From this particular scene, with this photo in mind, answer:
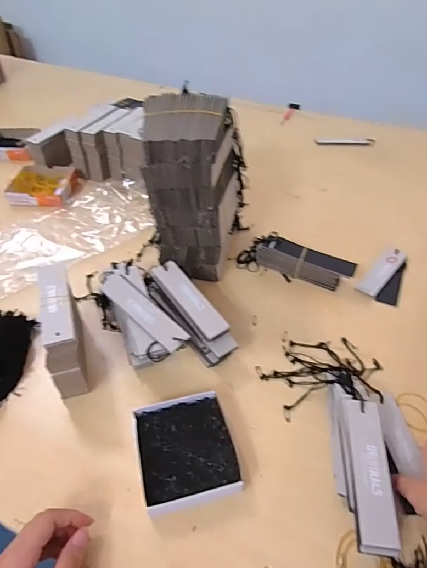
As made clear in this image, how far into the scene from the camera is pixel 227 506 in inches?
15.97

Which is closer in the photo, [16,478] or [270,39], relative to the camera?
[16,478]

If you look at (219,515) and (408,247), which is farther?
(408,247)

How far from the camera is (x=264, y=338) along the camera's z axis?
1.808 feet

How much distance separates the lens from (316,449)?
446mm

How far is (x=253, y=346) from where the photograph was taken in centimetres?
54.1

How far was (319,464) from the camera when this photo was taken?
43.5 cm

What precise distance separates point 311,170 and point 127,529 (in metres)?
0.71

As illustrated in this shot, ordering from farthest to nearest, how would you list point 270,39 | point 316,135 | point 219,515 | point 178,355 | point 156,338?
point 270,39
point 316,135
point 178,355
point 156,338
point 219,515

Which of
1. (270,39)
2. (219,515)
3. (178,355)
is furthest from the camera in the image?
(270,39)

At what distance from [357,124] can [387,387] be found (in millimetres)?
806

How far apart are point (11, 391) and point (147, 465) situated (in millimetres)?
202

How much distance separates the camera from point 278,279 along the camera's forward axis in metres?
0.63

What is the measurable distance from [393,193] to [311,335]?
16.19 inches

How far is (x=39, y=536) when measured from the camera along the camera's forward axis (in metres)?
0.34

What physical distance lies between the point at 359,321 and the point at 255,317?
0.475 feet

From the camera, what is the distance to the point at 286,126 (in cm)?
100.2

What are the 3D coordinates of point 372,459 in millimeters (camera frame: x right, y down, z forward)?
(150, 165, 389)

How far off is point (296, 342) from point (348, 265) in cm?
14.6

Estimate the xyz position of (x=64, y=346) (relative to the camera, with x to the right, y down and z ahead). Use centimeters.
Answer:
(-15.7, 6.5, 42.7)

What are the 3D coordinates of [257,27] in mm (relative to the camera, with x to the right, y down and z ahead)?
(265, -1558, 2432)

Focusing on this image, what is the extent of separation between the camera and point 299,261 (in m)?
0.61

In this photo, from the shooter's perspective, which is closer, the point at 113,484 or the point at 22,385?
the point at 113,484
